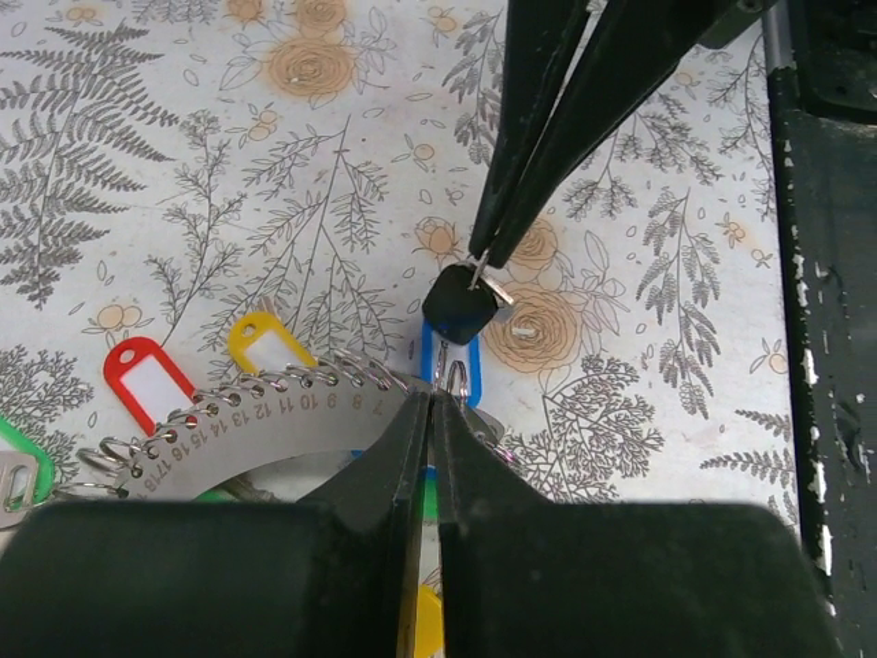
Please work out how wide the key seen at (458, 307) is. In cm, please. 2.5 cm.
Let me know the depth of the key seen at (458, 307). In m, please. 0.166 m.
